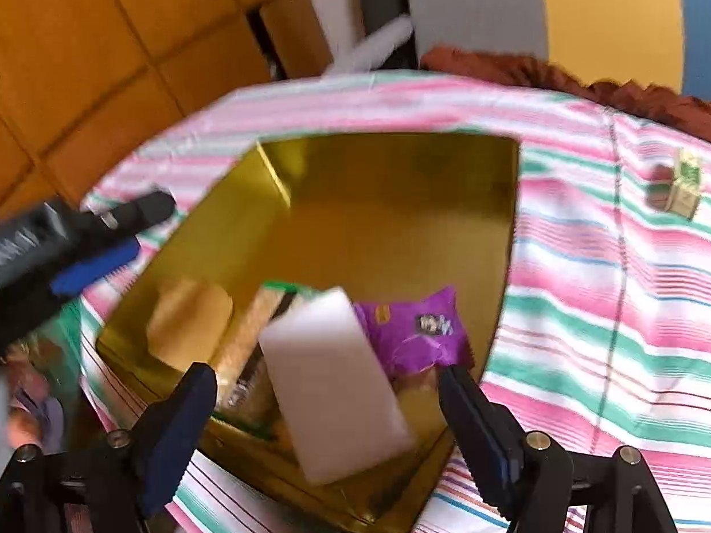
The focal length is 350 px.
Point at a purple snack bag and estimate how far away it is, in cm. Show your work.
Location: (415, 337)
Edges: (408, 302), (420, 372)
Span in the image = √((420 - 408)² + (372 - 302)²) = 71 px
Actual span ≈ 3.9 cm
Distance = focal length · actual span / span in the image = 350 · 3.9 / 71 = 19.2 cm
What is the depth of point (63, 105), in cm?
55.8
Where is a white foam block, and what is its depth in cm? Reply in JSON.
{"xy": [336, 399], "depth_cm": 16.6}
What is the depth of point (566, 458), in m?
0.06
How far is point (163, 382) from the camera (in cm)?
24.7
